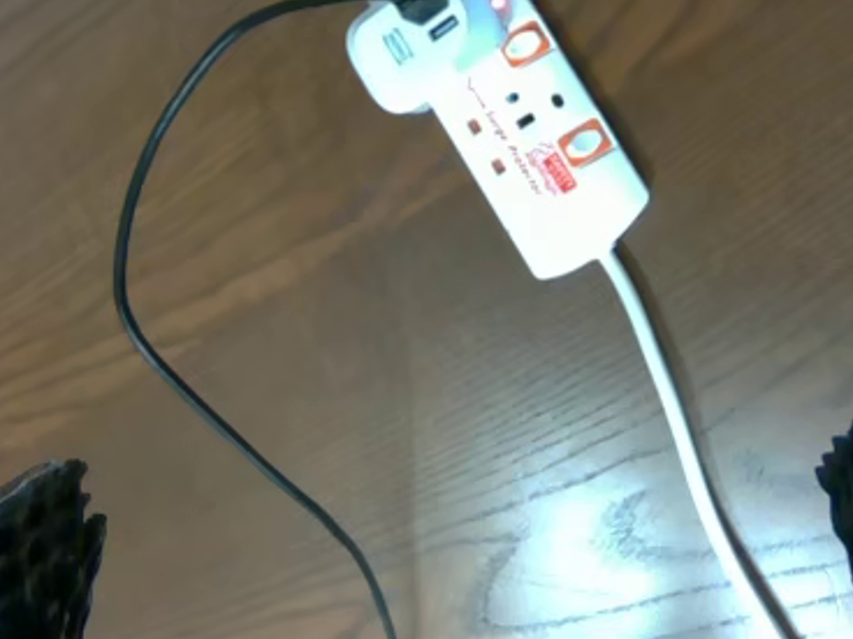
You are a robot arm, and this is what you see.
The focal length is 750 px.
How far should the hand move laterally to line up with the white adapter at 455,56 in inches?
right: 0.4 inches
How much farther forward along the tool axis is the white adapter at 455,56 than the fingertips?
1) 17.7 inches
2) 5.9 inches
3) 10.2 inches
3) 10.2 inches
